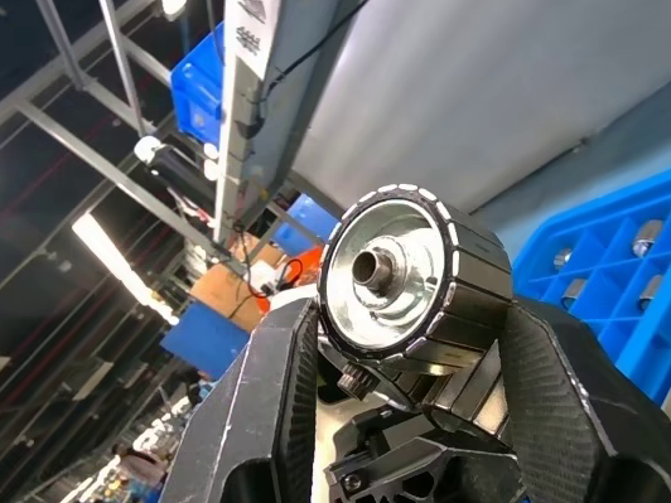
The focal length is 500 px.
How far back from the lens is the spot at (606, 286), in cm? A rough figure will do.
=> 39 cm.
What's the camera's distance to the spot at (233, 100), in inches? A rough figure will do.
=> 26 in.
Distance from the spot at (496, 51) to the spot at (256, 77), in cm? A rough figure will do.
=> 39 cm.
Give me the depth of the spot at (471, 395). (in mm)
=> 125 mm.
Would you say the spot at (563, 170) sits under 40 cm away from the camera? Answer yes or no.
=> No.
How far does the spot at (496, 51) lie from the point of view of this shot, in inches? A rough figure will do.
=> 29 in.
